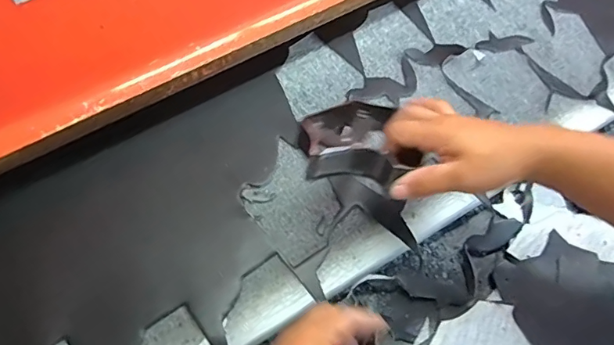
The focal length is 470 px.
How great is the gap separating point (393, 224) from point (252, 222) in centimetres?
14.8

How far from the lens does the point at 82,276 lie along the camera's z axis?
500 mm

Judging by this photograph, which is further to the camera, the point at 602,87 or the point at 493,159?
the point at 602,87

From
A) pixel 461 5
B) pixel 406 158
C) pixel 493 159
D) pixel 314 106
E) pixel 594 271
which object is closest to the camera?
pixel 493 159

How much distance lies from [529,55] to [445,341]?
1.260 feet

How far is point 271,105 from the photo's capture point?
58.0 centimetres

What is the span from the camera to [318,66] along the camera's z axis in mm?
602

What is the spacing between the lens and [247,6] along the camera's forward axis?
518 millimetres

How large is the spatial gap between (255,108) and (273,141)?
0.06 meters

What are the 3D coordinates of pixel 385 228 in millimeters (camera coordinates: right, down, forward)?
(83, 59, 498)

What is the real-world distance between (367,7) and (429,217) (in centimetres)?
28.9

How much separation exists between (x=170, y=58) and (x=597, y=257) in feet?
1.64

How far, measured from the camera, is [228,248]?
1.603 feet

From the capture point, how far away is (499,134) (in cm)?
38.2

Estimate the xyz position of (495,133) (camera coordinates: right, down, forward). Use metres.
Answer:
(0.153, -0.032, 0.385)

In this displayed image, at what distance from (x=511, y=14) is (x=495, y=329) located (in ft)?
1.41

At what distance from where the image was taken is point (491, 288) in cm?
50.1

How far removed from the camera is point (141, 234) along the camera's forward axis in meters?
0.52

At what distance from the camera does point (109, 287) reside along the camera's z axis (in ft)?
1.58

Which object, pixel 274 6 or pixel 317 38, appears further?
pixel 317 38

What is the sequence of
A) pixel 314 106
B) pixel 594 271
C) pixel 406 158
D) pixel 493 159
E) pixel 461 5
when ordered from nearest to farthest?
1. pixel 493 159
2. pixel 406 158
3. pixel 594 271
4. pixel 314 106
5. pixel 461 5

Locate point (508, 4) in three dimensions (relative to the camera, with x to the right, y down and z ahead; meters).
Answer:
(0.281, -0.235, 0.667)
